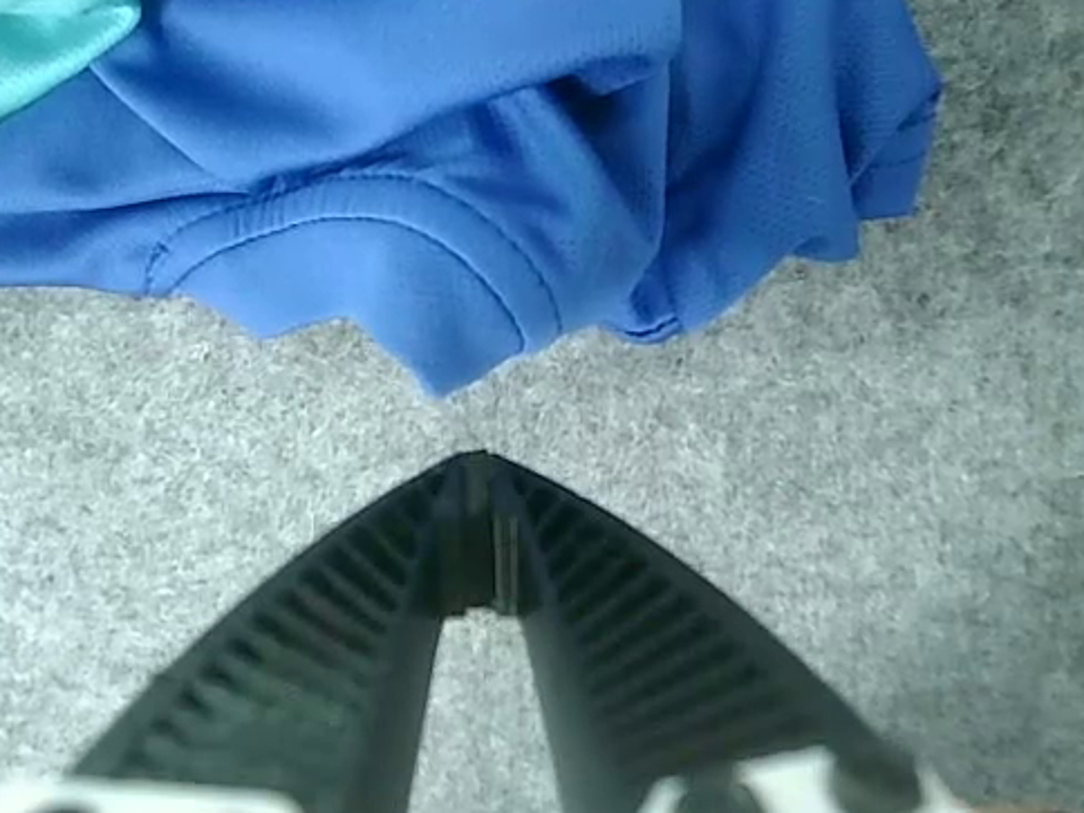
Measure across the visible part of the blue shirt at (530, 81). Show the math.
Actual span ~ 15.3 cm
Opposite edges: (72, 81), (939, 81)
Apparent span = 939 - 72 = 867 px
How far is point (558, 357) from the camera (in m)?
0.198
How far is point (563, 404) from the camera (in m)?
0.200
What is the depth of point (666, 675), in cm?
9.1
